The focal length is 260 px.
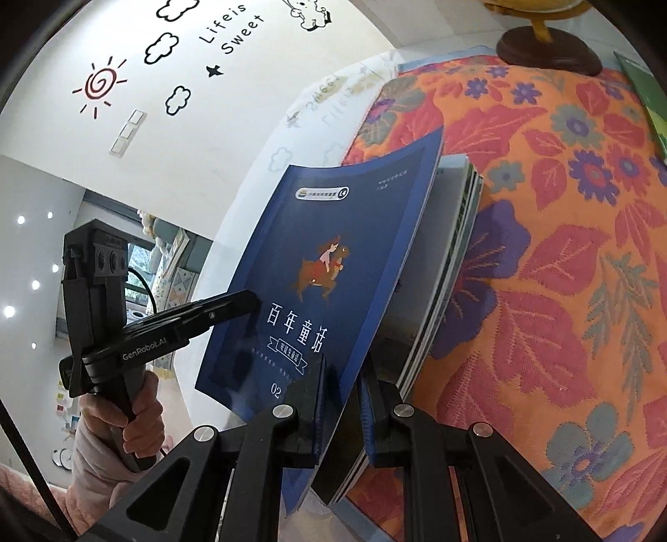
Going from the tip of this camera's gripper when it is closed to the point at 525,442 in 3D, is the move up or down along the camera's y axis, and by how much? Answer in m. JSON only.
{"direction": "down", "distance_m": 0.035}

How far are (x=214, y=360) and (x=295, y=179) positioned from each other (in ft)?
0.572

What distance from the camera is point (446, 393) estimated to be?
0.119 m

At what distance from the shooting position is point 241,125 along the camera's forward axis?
106.6cm

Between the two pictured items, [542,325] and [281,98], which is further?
[281,98]

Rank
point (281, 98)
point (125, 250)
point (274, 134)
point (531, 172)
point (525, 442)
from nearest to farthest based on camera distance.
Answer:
1. point (525, 442)
2. point (531, 172)
3. point (125, 250)
4. point (274, 134)
5. point (281, 98)

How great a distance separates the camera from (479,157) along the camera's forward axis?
13.8 centimetres

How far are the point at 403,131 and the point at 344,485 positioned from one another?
0.274 meters

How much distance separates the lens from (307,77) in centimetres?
114.1

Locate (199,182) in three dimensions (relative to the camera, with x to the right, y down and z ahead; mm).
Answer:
(-683, -557, 1073)

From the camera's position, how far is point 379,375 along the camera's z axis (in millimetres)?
123

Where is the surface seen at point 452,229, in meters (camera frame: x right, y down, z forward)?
(0.058, -0.032, 0.115)

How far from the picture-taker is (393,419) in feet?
0.242

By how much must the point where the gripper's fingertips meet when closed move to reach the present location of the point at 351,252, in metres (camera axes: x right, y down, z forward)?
(0.008, -0.059, 0.013)

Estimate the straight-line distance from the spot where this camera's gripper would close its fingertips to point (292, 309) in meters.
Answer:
0.056

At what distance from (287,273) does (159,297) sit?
1708 millimetres

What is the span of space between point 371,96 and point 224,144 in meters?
1.116

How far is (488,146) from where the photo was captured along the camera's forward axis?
134 millimetres

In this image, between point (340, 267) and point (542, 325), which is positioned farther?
point (340, 267)

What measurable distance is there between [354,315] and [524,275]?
0.303ft

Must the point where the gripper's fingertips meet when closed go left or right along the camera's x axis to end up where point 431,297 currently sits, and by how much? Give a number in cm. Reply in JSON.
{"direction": "right", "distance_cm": 4.5}

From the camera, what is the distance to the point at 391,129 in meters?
0.204

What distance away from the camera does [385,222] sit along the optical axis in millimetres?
128

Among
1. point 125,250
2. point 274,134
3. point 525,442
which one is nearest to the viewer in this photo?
point 525,442

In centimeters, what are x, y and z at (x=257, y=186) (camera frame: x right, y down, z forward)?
(-13.8, -19.2, 41.7)

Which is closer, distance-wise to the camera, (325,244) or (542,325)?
(542,325)

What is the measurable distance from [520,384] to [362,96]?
38.4 centimetres
